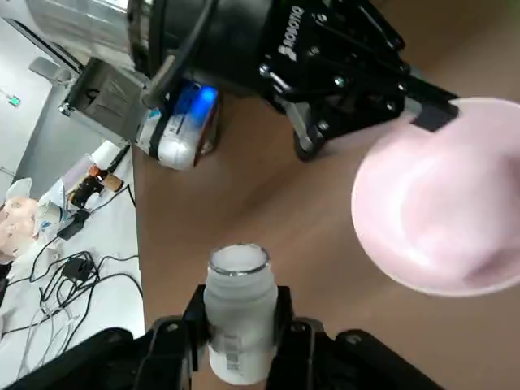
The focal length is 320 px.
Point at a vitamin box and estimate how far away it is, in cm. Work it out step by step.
Pixel: (239, 321)
Edges: (206, 314), (274, 314)
Span in the image = 274 - 206 = 68 px
Real span ≈ 2.8 cm
Distance from the camera = focal length * real span / span in the image = 320 * 2.8 / 68 = 13.2 cm
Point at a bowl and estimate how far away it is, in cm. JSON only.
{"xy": [442, 214], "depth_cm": 28.5}
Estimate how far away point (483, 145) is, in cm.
25.9
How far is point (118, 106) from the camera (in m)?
0.80
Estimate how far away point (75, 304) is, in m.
0.77
